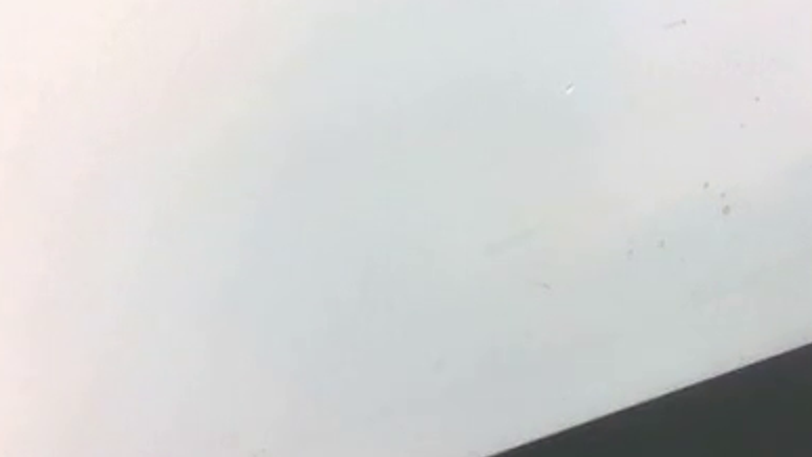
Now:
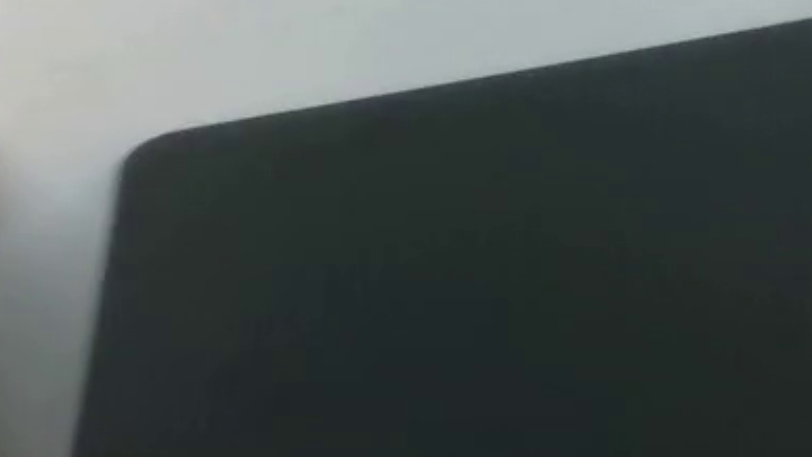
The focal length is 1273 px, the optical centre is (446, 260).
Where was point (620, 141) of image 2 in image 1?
out of view
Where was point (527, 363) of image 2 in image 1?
out of view
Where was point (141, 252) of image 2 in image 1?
out of view
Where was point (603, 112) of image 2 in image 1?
out of view
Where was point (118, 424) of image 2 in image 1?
out of view
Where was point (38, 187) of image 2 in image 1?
out of view
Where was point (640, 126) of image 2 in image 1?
out of view
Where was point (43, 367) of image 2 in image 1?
out of view
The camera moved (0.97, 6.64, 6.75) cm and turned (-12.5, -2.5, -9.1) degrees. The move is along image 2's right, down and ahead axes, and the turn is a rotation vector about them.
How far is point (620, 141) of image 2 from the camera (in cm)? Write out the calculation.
Match in image 1: out of view, so can't triangulate
Estimated depth ~ 67.9 cm
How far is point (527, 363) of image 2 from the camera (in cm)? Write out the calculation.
Match in image 1: out of view, so can't triangulate
Estimated depth ~ 54.0 cm
